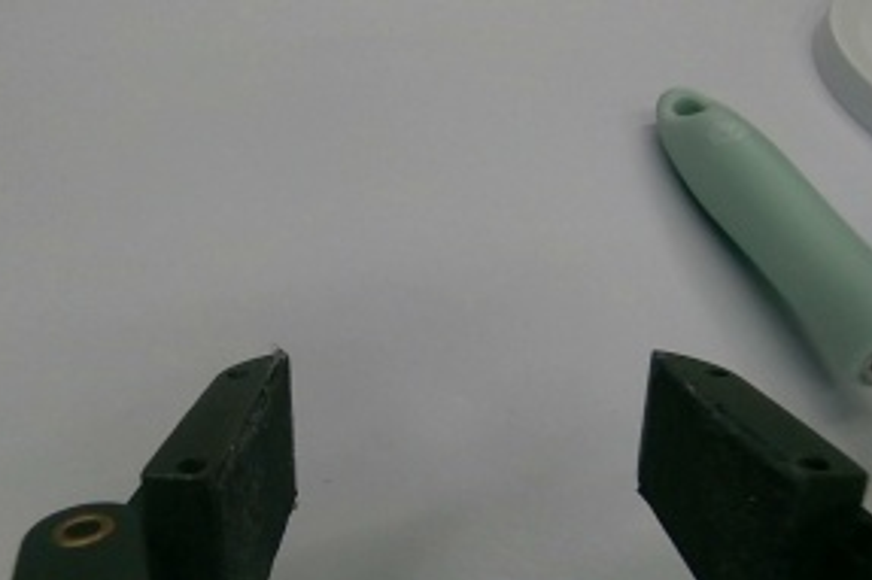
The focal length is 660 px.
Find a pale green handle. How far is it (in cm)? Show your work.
Position in the image: (855, 305)
Edges: (755, 266), (823, 200)
Size in the image = sqrt((823 - 755)^2 + (266 - 200)^2) = 95 px
Actual size ≈ 2.3 cm
Distance = focal length * actual size / size in the image = 660 * 2.3 / 95 = 16.0 cm
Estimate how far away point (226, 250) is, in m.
0.188
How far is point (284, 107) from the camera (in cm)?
23.4
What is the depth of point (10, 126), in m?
0.223
